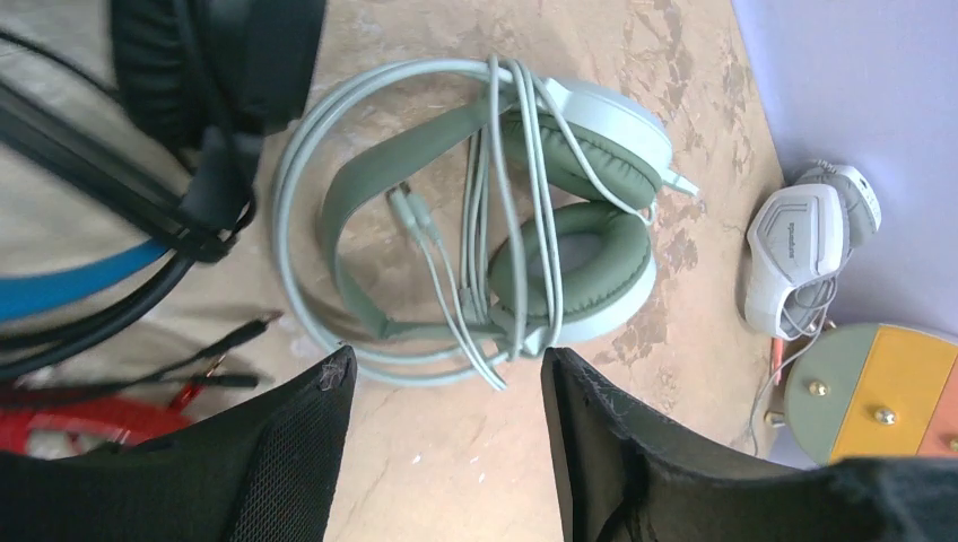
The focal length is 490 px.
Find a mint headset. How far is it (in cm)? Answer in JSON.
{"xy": [567, 277], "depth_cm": 26.9}
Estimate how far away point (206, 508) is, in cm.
6.3
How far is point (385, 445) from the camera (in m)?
0.32
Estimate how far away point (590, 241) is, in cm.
28.6
